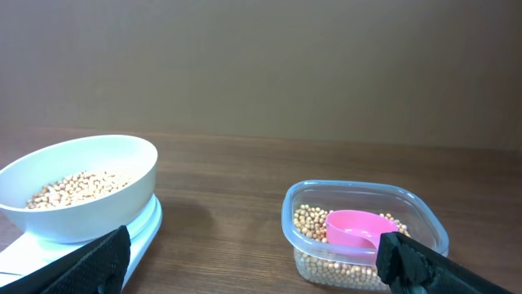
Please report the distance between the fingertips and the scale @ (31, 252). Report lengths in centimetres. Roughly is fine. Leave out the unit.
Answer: 33
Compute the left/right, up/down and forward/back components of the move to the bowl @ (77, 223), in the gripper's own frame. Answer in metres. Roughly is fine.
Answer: left by 0.18, down by 0.10 and forward by 0.13
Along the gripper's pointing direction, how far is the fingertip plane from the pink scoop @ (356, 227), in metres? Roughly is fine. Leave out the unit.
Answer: 0.17
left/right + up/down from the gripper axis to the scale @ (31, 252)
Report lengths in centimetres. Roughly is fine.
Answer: left by 25 and down by 16
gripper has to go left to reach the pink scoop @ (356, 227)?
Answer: no
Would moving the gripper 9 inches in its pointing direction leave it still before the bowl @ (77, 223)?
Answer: no
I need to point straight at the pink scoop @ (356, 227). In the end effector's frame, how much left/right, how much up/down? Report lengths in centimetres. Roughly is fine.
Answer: right by 12 and down by 15
